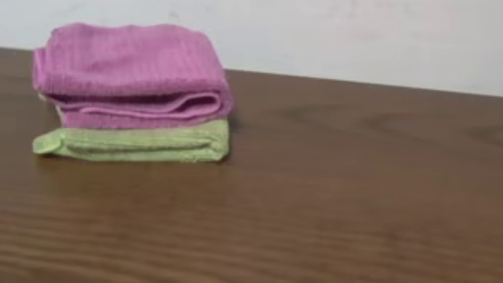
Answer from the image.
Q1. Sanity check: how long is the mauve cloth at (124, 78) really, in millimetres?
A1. 146

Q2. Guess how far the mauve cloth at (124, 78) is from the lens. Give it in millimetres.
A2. 419

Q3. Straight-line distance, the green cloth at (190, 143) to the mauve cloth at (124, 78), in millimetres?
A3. 75

